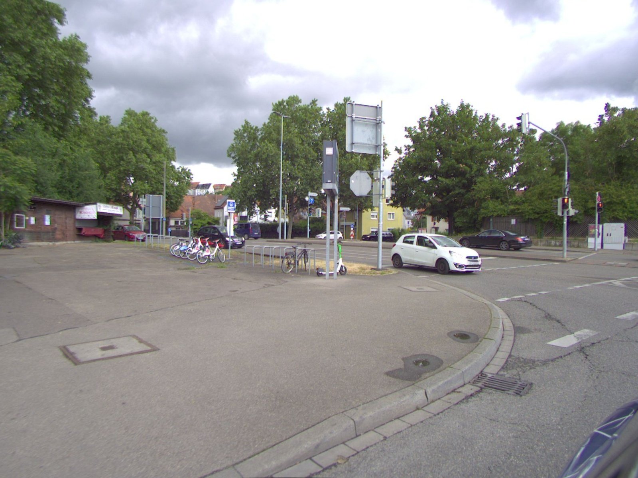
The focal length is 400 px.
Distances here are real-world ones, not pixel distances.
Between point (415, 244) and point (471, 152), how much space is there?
2691 centimetres

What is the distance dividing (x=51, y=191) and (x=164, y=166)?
36965mm

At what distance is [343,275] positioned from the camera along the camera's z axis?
13.2 meters

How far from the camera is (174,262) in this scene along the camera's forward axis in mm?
17760

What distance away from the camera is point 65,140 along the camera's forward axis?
103 ft

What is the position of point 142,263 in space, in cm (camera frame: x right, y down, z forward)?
(-786, 104, 1705)

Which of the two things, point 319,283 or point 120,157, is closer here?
point 319,283

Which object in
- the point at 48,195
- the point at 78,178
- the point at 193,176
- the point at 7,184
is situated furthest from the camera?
the point at 193,176

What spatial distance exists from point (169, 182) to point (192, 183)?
8.21 metres

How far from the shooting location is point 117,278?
11371 millimetres

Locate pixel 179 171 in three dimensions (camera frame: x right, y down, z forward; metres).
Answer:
(-23.28, -10.87, 64.40)

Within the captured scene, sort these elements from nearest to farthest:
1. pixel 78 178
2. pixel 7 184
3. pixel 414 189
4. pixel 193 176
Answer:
1. pixel 7 184
2. pixel 78 178
3. pixel 414 189
4. pixel 193 176

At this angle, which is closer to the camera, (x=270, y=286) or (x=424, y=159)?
(x=270, y=286)

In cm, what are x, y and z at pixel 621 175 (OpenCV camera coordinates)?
(2312, -473, 3231)

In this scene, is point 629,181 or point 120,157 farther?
point 120,157

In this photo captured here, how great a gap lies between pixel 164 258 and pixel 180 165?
49937 millimetres

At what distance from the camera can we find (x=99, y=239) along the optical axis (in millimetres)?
30269

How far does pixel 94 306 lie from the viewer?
23.1ft

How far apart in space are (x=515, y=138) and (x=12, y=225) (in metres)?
39.9

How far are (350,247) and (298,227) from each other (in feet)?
133

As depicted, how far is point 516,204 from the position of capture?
35159mm

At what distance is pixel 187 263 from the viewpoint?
17595 mm

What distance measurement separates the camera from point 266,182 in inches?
2189
